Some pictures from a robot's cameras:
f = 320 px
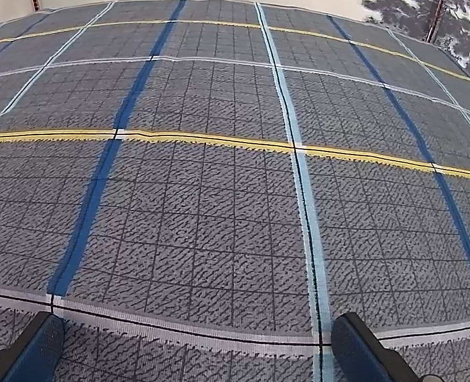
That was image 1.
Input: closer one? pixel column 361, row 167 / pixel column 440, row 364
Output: Measured from the camera, the closer of pixel column 361, row 167 and pixel column 440, row 364 is pixel column 440, row 364.
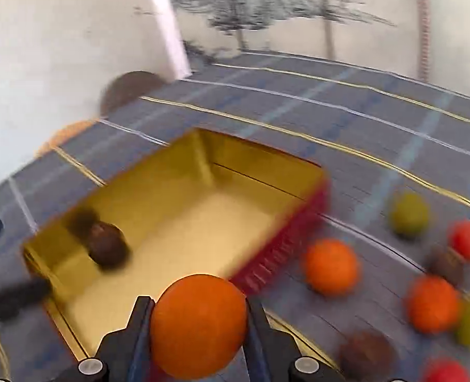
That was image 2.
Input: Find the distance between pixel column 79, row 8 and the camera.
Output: The camera sees pixel column 79, row 8 at a depth of 136.6 centimetres.
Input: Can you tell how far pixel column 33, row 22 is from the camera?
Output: The scene depth at pixel column 33, row 22 is 122.4 centimetres.
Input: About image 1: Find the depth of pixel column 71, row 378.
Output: From where the picture was taken, pixel column 71, row 378 is about 8.6 centimetres away.
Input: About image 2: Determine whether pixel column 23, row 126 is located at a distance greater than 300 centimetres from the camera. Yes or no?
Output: No
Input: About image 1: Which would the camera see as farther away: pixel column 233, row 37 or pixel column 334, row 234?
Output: Comparing how far pixel column 233, row 37 and pixel column 334, row 234 are from the camera, the farther is pixel column 233, row 37.
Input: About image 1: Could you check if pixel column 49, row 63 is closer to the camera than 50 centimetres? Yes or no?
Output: Yes
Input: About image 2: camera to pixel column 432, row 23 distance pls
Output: From where the picture was taken, pixel column 432, row 23 is about 65.7 centimetres away.
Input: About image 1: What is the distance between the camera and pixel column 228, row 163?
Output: Pixel column 228, row 163 appears at a camera distance of 16.4 centimetres.
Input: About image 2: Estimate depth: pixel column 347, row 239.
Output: The picture puts pixel column 347, row 239 at a depth of 25.5 centimetres.
